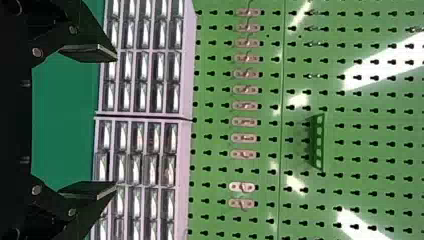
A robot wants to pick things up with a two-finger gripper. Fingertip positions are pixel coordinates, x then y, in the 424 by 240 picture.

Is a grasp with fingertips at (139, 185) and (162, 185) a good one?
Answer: No

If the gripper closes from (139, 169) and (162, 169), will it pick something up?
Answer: Yes

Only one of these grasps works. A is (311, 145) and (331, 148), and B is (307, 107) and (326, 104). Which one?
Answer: A

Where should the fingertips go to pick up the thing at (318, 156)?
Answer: [[309, 152], [332, 153]]

